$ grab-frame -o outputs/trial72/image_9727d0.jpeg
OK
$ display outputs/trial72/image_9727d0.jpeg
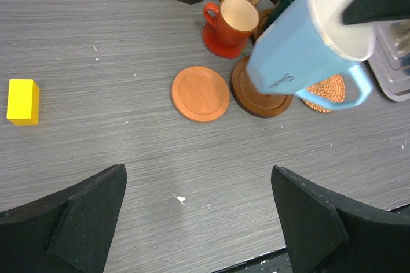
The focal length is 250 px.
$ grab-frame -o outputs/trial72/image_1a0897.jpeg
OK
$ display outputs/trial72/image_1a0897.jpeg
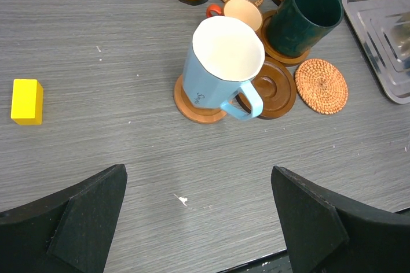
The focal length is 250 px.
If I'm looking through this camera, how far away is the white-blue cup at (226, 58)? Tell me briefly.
It's about 26.9 cm away.
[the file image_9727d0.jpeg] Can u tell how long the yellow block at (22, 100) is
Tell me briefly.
Best guess, 5.5 cm.
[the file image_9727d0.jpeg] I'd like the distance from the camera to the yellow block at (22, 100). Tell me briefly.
It's about 29.1 cm away.
